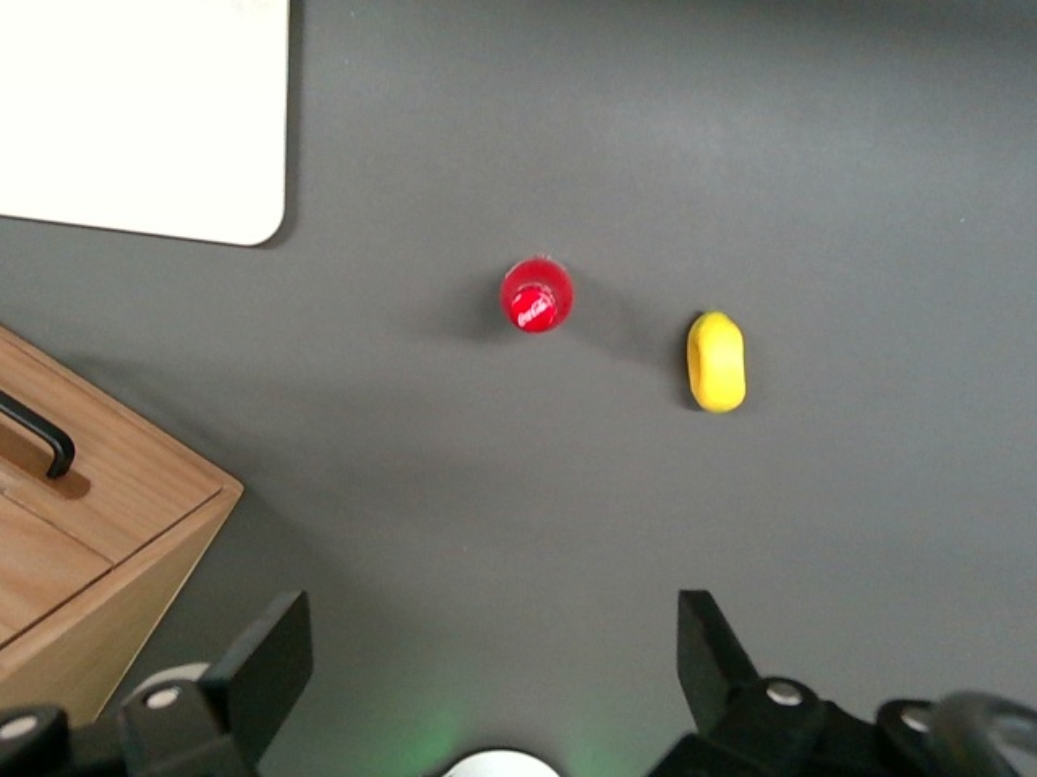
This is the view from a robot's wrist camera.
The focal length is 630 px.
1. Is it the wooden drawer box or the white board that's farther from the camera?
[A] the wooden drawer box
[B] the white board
[B]
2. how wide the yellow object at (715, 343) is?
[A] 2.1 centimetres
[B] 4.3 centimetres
[B]
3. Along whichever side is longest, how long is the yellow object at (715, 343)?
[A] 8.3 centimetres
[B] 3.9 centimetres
[A]
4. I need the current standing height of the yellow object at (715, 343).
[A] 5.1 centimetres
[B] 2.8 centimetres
[A]
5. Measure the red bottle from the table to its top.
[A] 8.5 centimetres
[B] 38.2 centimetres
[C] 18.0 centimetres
[C]
